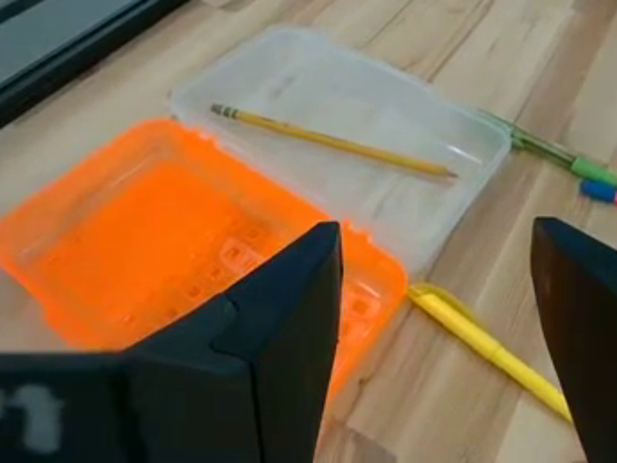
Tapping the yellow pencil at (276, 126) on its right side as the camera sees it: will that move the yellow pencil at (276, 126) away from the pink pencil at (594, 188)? yes
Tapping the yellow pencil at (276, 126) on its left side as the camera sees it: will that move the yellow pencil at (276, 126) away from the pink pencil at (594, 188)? no
